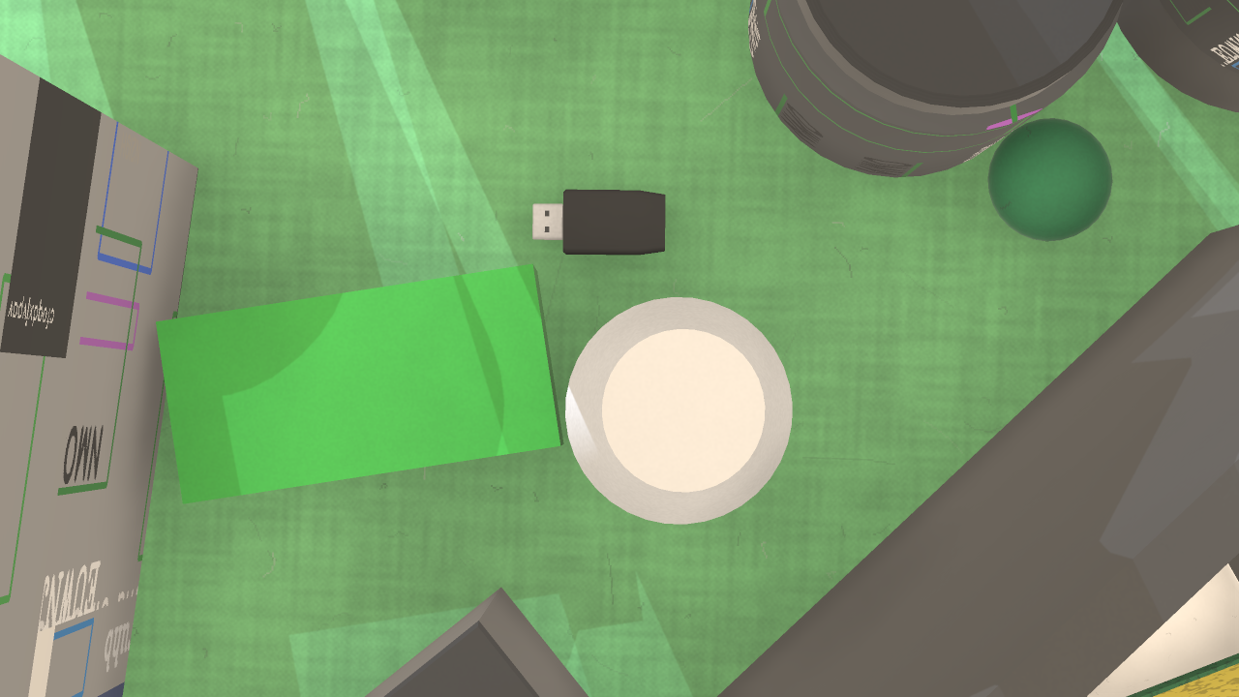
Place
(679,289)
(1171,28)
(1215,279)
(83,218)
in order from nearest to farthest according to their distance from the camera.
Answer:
(83,218) < (1215,279) < (1171,28) < (679,289)

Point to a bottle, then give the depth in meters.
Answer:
(679, 410), 0.436 meters

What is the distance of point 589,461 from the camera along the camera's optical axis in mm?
465

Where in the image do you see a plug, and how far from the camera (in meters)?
(603, 222), 0.541 meters

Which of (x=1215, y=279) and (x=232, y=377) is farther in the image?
(x=232, y=377)

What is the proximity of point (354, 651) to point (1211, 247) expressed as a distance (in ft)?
0.70

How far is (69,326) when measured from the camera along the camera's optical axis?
0.44 metres

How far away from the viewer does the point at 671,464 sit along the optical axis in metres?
0.44

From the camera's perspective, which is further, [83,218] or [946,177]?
[946,177]

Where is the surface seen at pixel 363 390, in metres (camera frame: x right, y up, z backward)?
(-0.056, -0.009, -0.519)

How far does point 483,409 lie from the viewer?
0.52 metres

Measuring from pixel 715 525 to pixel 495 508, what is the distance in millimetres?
51

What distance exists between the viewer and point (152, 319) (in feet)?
1.71

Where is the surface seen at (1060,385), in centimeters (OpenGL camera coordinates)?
(9.9, -0.8, -53.1)

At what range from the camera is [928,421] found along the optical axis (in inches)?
21.57

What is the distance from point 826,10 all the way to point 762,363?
70 millimetres

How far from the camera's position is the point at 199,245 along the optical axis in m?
0.55

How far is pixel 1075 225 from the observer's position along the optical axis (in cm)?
52.8
